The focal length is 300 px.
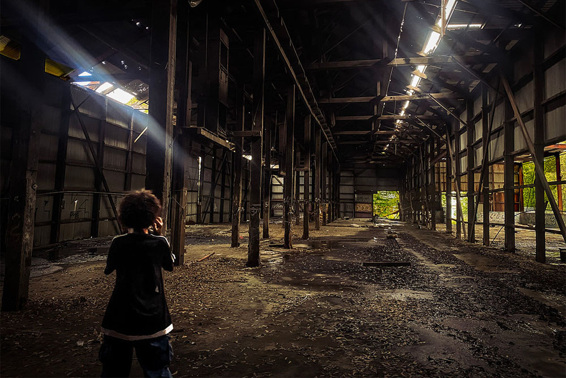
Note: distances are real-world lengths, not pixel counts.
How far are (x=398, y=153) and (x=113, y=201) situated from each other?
68.6ft

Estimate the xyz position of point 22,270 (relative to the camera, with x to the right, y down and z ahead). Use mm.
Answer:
(-2960, 921, 3402)

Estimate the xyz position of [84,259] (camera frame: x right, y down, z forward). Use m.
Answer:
(-4.38, 1.56, 6.58)

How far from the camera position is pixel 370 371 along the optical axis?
2277mm

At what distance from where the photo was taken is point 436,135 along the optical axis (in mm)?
14375

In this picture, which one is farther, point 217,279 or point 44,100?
point 44,100

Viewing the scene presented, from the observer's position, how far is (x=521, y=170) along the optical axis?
65.9 feet

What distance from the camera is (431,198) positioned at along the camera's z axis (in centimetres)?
1758

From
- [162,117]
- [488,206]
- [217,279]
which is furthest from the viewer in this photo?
[488,206]

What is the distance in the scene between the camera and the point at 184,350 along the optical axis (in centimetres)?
258

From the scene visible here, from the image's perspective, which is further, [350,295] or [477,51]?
[477,51]

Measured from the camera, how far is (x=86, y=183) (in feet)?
34.0

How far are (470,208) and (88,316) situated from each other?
1181 cm

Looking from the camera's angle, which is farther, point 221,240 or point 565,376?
point 221,240

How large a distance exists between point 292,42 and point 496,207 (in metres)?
20.7

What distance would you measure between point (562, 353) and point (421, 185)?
18732mm

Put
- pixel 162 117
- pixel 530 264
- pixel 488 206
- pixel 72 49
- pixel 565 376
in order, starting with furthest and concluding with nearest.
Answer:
1. pixel 488 206
2. pixel 72 49
3. pixel 530 264
4. pixel 162 117
5. pixel 565 376

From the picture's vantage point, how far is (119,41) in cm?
793

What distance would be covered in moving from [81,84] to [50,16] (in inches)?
216

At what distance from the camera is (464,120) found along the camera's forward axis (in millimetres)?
12148

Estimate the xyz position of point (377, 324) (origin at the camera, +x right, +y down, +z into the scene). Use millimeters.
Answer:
(1005, 1433, 3168)

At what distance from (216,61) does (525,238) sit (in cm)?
1372

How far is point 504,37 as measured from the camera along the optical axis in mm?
7773
